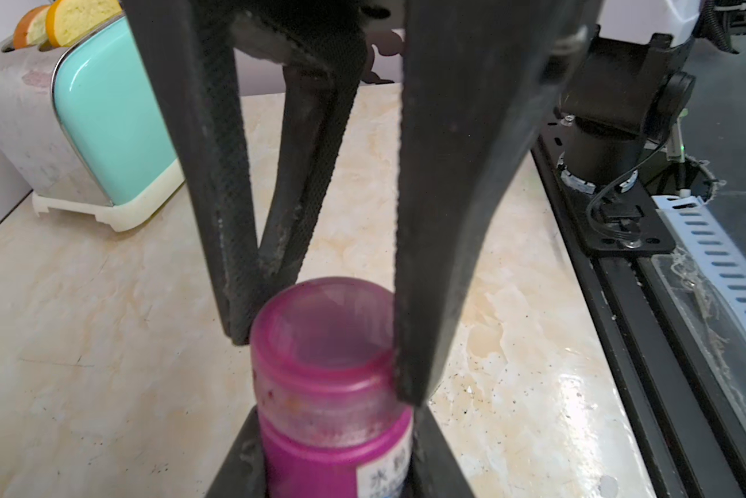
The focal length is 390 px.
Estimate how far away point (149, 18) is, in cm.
6.3
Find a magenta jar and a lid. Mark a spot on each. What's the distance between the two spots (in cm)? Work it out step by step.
Magenta jar: at (325, 493), depth: about 6.8 cm
Lid: at (322, 343), depth: about 7.2 cm
Difference in the image plane: about 2.4 cm
Depth difference = 7.2 - 6.8 = 0.4 cm
Distance = sqrt(difference in the image plane^2 + depth difference^2) = sqrt(2.4^2 + 0.4^2) = 2.4 cm
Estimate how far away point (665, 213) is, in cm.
36.9
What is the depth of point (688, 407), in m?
0.261
